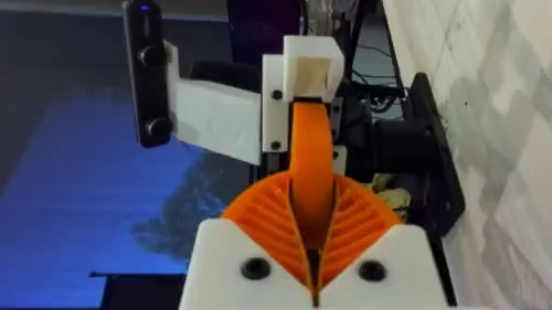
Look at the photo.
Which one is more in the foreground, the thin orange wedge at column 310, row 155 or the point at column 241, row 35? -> The thin orange wedge at column 310, row 155
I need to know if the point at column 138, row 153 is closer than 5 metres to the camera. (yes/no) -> Yes
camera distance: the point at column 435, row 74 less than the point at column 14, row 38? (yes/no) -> Yes
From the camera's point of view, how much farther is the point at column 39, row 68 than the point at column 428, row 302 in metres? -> 2.46 metres
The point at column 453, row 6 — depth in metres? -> 0.43 metres
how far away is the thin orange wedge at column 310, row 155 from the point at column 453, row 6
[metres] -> 0.35 metres
